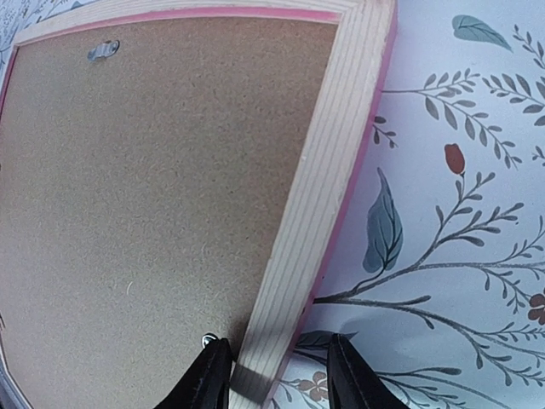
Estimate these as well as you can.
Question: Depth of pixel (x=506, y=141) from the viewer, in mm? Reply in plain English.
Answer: Relative to the camera, pixel (x=506, y=141) sits at a depth of 71 mm.

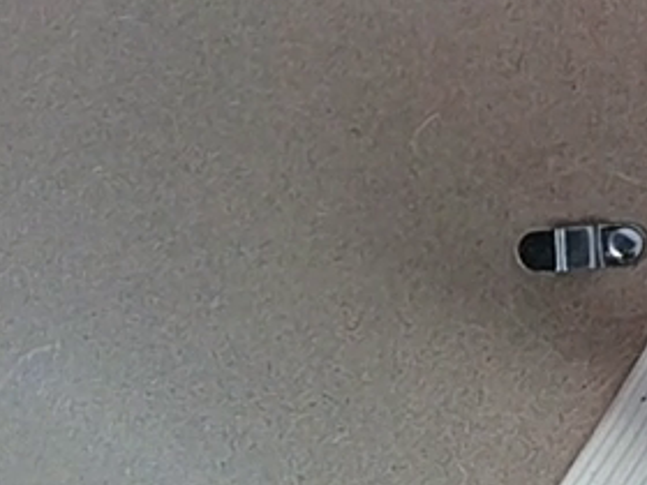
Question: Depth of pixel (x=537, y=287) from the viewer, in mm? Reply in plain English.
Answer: Relative to the camera, pixel (x=537, y=287) sits at a depth of 147 mm.

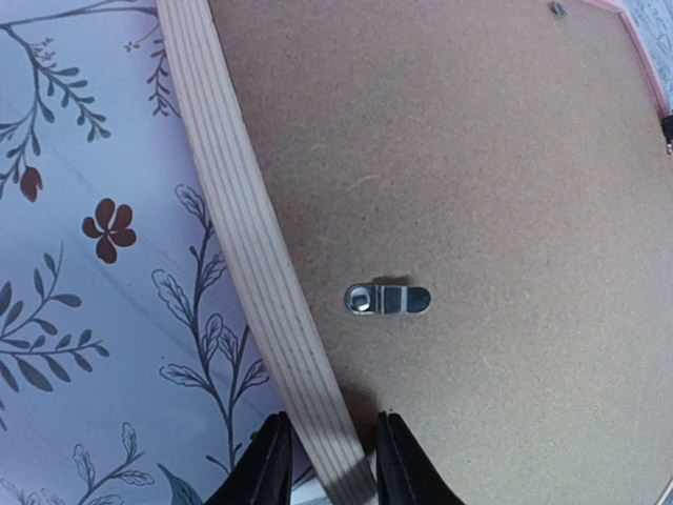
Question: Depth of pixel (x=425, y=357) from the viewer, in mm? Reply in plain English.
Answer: Relative to the camera, pixel (x=425, y=357) sits at a depth of 110 mm.

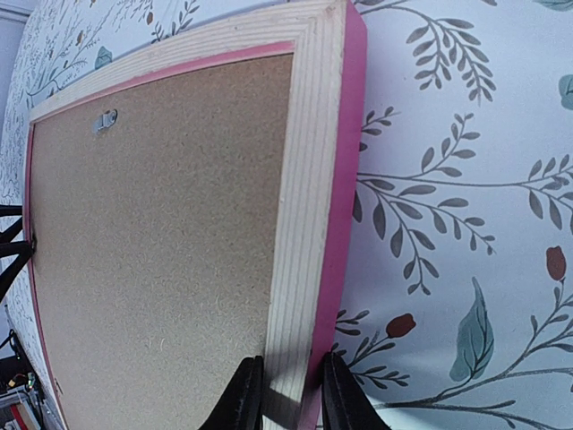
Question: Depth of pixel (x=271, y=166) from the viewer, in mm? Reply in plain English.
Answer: Relative to the camera, pixel (x=271, y=166) sits at a depth of 93 mm.

